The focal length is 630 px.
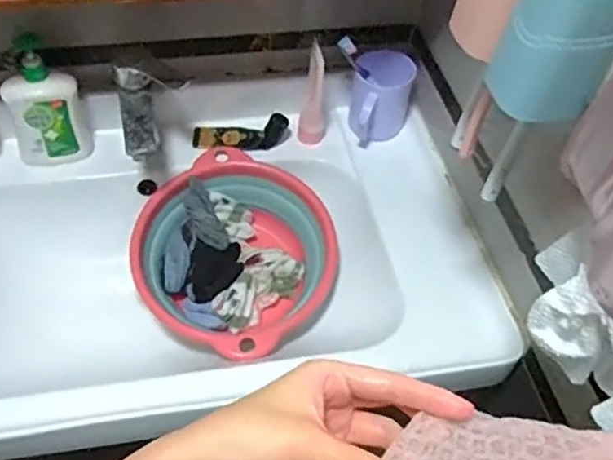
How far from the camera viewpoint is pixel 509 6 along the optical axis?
1.530ft

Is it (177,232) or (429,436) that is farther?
(177,232)

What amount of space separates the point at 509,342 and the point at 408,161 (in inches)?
12.84

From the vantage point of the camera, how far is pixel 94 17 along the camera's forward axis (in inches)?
34.31

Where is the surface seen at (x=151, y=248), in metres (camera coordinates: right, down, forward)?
(-0.223, 0.027, 0.893)

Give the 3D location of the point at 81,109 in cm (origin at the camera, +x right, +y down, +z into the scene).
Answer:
(-33.7, -17.9, 93.8)

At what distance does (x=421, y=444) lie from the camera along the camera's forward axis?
0.313 m

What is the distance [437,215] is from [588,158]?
1.604 feet

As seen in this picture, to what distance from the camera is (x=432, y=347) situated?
0.739 metres

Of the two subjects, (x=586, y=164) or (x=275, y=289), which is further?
(x=275, y=289)

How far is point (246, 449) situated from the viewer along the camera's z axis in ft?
0.994

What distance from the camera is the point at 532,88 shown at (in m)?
0.451

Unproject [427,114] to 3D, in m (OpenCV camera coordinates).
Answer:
(0.181, -0.173, 0.984)

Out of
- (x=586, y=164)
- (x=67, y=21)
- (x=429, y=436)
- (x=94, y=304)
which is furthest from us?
(x=94, y=304)

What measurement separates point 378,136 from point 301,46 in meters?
0.181

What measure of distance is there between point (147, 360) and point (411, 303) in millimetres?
440

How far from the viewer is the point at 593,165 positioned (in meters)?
0.396

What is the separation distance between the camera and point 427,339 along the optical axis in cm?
74.7

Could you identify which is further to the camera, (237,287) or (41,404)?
(237,287)

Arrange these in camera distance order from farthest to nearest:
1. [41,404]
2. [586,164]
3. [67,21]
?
[67,21] > [41,404] > [586,164]

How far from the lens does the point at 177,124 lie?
96.8 cm

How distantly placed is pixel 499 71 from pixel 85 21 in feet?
2.055

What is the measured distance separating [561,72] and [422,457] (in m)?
0.275
